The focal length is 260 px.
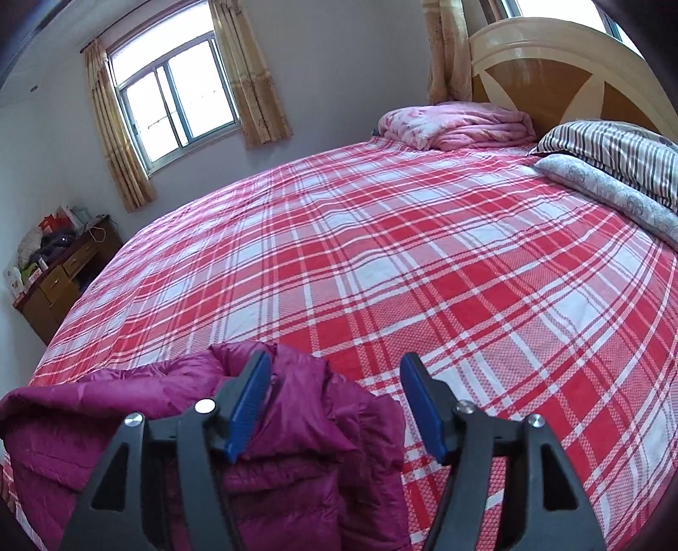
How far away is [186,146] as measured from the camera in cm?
167.4

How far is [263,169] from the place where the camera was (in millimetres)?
1868

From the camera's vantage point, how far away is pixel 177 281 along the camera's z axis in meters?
0.433

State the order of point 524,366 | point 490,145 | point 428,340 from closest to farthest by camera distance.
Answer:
point 524,366
point 428,340
point 490,145

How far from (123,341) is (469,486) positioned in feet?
1.565

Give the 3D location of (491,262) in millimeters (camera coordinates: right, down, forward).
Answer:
(179, -30, 249)

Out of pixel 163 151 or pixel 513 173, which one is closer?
pixel 513 173

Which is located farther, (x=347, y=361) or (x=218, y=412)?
(x=347, y=361)

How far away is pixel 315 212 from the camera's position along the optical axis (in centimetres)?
48.3

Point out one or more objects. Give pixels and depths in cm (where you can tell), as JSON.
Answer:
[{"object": "jacket", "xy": [149, 416]}, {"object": "folded pink quilt", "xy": [458, 126], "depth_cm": 64.5}, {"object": "wooden headboard", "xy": [551, 64]}]

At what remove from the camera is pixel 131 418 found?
0.197ft

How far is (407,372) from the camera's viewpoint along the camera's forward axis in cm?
10.5

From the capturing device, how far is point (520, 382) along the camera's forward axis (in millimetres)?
141

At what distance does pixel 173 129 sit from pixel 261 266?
6.972 ft

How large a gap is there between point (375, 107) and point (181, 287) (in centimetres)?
199.7

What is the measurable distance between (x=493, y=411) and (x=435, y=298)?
0.125 m

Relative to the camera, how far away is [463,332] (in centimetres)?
19.5

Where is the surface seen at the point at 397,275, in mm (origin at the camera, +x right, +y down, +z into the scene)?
(72, -15, 277)
